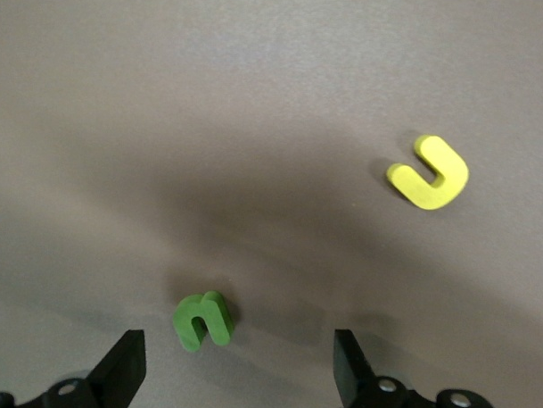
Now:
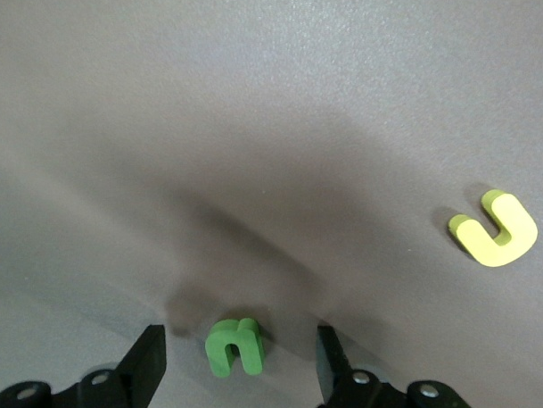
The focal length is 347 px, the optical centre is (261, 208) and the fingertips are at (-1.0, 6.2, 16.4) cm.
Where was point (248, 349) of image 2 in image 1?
[213, 321]
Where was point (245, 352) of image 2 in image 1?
[211, 324]
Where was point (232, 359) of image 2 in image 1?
[202, 334]
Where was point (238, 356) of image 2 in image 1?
[206, 329]
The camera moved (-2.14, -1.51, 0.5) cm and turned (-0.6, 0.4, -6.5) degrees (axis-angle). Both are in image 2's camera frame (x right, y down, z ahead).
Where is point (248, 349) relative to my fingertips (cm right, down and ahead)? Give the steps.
Same point in image 1: (213, 321)
Lens distortion: small
Without the rotation = (213, 321) rotated by (0.6, -0.4, 6.5) degrees = (198, 311)
Parallax in x = 198 - 248 = -50 px
Pixels from centre = 198 - 261 = -63 px
Depth = (focal length · move right - pixels from centre · move ahead) / parallax = (347 · (-2.14) - (-63) · 0.5) / (-50) = (-742.58 - (-31.5)) / (-50) = -711.08 / (-50) = 14.2 cm
Right of the camera = (x - centre x) · depth / focal length = (248 - 261) · 14.2 / 347 = -0.5 cm
Down from the camera = (y - centre y) · depth / focal length = (349 - 208) · 14.2 / 347 = 5.8 cm
Offset = (right, down, depth) - fingertips = (-0.5, 5.8, 14.2) - (-1.0, 6.2, 16.4) = (0.5, -0.4, -2.2) cm
Would closing now pinch that exact spot? yes
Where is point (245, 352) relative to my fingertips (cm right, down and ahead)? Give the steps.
Same point in image 1: (211, 324)
Lens distortion: small
Without the rotation = (211, 324) rotated by (0.6, -0.4, 6.5) degrees = (196, 314)
Parallax in x = 196 - 245 = -49 px
Pixels from centre = 196 - 261 = -65 px
Depth = (focal length · move right - pixels from centre · move ahead) / parallax = (347 · (-2.14) - (-65) · 0.5) / (-49) = (-742.58 - (-32.5)) / (-49) = -710.08 / (-49) = 14.5 cm
Right of the camera = (x - centre x) · depth / focal length = (245 - 261) · 14.5 / 347 = -0.7 cm
Down from the camera = (y - centre y) · depth / focal length = (352 - 208) · 14.5 / 347 = 6.0 cm
Offset = (right, down, depth) - fingertips = (-0.7, 6.0, 14.5) - (-1.0, 6.2, 16.4) = (0.3, -0.2, -1.9) cm
Would closing now pinch that exact spot? yes
